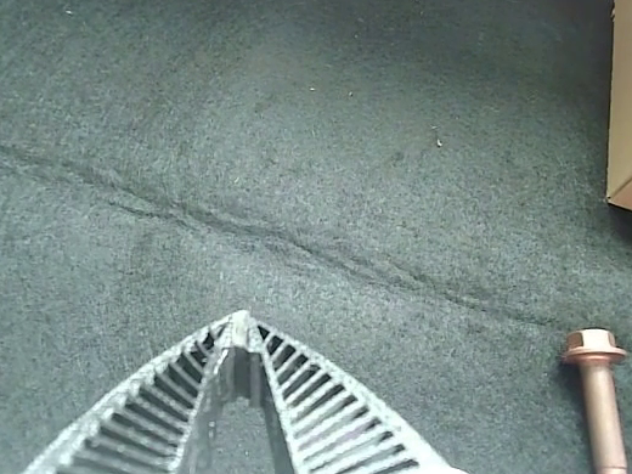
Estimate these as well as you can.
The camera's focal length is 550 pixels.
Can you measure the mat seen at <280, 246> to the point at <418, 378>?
6.7 centimetres

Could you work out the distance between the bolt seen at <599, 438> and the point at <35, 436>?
17.5 centimetres

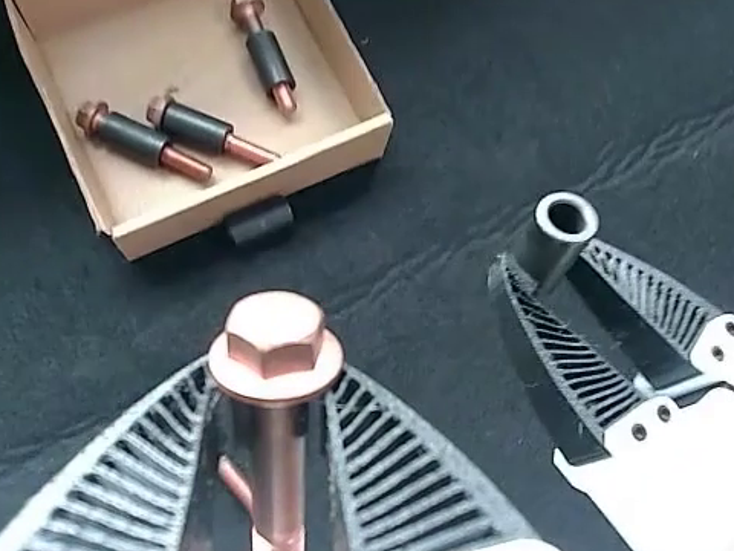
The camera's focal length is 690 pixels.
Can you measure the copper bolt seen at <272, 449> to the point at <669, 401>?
13.9 centimetres

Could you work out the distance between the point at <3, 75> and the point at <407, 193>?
23.6 centimetres

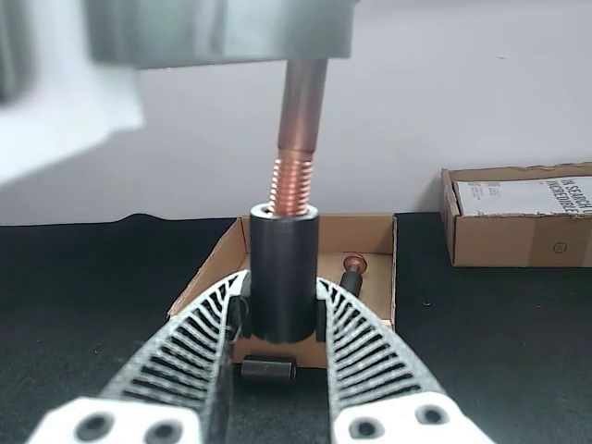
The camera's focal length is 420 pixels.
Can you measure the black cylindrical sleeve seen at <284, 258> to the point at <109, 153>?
49.6 centimetres

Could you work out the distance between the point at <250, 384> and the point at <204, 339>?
21.6 centimetres

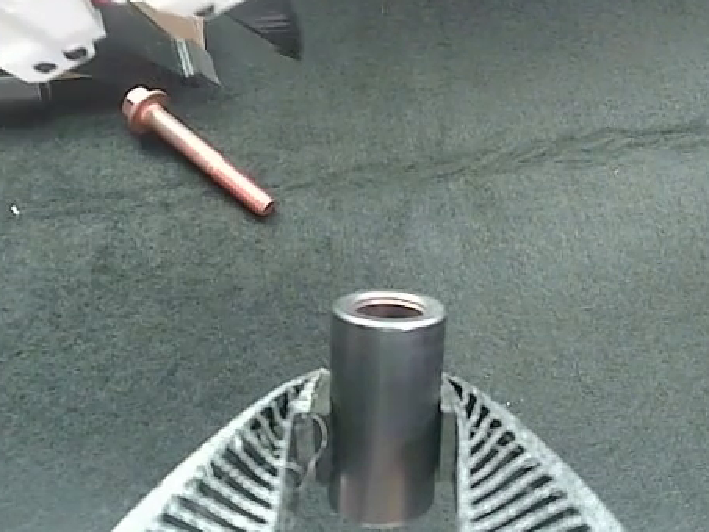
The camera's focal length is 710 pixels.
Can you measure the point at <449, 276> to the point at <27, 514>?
17.1 centimetres

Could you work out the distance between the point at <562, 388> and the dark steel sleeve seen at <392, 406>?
16.8 centimetres

